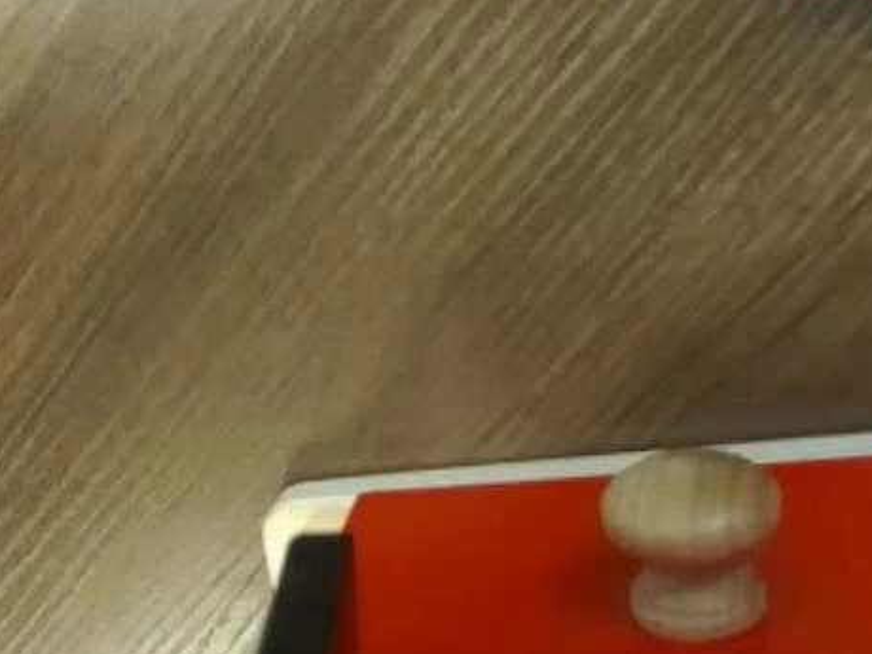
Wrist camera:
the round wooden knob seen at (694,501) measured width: 0.02 m
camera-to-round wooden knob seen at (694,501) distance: 0.19 m
